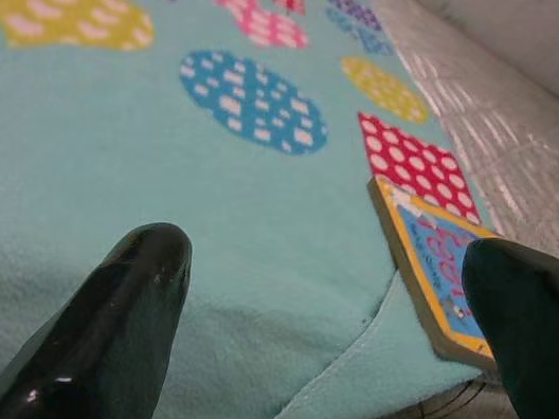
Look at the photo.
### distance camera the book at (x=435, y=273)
11.2 in

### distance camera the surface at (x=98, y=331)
2.4 in

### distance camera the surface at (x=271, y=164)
12.1 in

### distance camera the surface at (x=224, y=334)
7.8 in

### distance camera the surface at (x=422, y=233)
12.8 in

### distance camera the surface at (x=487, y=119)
29.8 in

